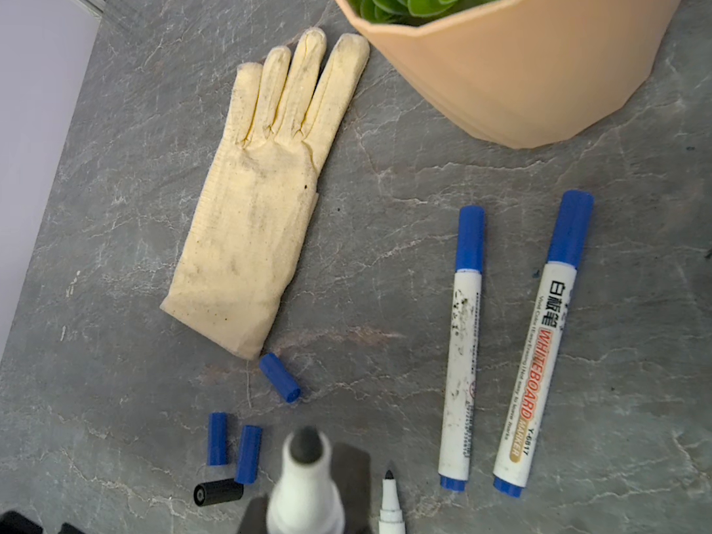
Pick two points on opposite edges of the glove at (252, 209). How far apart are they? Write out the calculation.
True size ≈ 24.6 cm
Opposite edges: (208, 338), (316, 27)
Apparent size = √((316 − 208)² + (338 − 27)²) = 329 px
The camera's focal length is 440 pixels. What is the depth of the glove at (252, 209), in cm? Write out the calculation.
Depth = focal length × true size ÷ apparent size = 440 × 24.6 ÷ 329 = 32.9 cm
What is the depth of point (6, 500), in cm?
51.3
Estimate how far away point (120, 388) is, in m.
0.43
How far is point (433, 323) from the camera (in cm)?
25.2
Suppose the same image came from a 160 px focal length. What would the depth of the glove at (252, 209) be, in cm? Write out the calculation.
Depth = focal length × true size ÷ apparent size = 160 × 24.6 ÷ 329 = 12.0 cm
